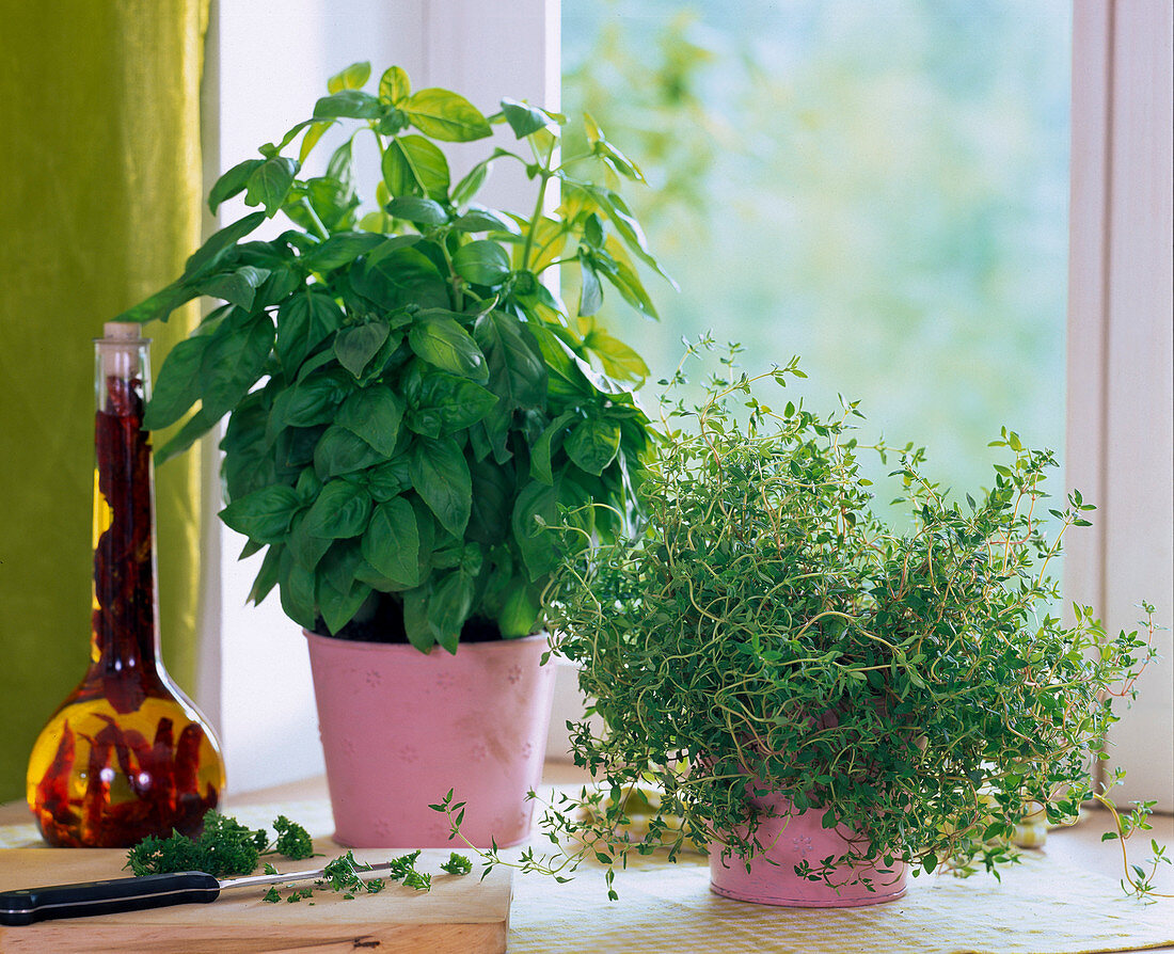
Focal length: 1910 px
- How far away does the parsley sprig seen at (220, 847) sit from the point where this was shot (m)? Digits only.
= 0.933
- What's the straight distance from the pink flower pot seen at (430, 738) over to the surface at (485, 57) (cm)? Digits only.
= 51.5
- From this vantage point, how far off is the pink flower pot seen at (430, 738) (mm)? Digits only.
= 997
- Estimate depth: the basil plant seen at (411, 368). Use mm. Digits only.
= 967
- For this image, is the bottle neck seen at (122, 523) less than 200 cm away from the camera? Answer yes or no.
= yes
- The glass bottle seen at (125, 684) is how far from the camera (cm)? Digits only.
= 101.7
